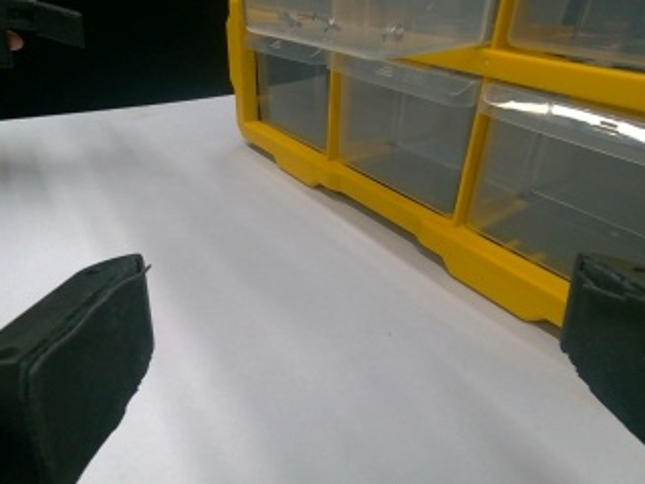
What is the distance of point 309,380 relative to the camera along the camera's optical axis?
0.19m

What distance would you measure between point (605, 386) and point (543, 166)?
0.489 feet

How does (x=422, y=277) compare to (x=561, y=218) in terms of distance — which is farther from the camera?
(x=422, y=277)

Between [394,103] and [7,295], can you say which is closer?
[7,295]

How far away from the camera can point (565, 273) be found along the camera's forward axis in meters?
0.21

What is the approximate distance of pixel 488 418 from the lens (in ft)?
0.58

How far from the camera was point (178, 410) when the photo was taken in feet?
0.57

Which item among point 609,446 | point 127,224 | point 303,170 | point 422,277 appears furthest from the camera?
point 303,170

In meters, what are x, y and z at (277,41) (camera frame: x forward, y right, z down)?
(0.339, -0.035, -0.156)

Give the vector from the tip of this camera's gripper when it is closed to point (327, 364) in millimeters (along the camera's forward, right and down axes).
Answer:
(85, -5, 47)

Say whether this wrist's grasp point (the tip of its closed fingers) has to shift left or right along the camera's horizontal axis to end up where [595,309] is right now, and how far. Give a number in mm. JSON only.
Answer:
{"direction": "right", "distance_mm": 46}

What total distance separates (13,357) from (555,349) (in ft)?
0.72

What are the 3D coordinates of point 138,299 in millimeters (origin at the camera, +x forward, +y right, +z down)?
(84, -36, 11)

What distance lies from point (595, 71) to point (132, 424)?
226 mm

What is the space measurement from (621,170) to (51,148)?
0.44 metres

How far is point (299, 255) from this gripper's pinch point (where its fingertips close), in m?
0.16

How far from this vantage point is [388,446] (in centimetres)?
16.5

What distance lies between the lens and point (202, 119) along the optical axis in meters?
0.49

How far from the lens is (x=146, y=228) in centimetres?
28.9

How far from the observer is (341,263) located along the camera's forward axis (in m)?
0.27

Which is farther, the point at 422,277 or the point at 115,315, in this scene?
the point at 422,277

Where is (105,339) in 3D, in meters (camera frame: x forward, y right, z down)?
(0.073, -0.037, 0.017)

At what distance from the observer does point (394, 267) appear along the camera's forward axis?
264 mm

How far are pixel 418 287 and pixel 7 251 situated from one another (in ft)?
0.81

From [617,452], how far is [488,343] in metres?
0.06

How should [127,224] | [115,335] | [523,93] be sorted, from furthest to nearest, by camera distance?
[127,224], [523,93], [115,335]

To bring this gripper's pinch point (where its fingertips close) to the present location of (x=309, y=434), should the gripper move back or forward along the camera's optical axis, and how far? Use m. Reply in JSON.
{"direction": "forward", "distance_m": 0.055}
